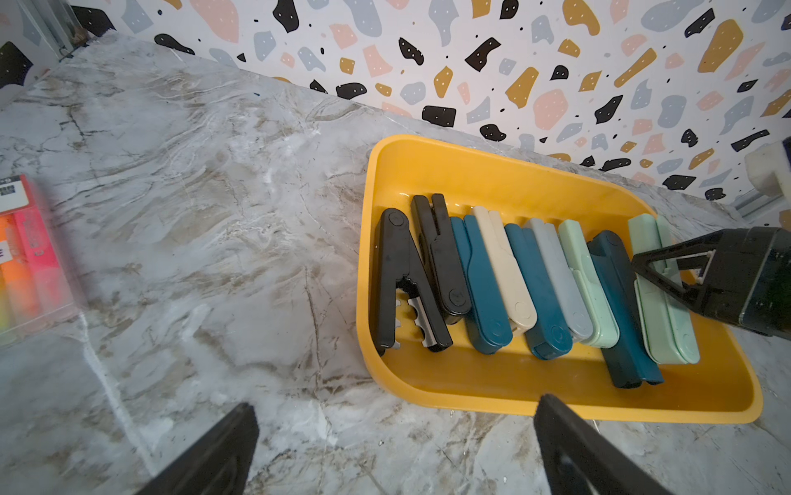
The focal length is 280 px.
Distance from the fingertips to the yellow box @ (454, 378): 16cm.
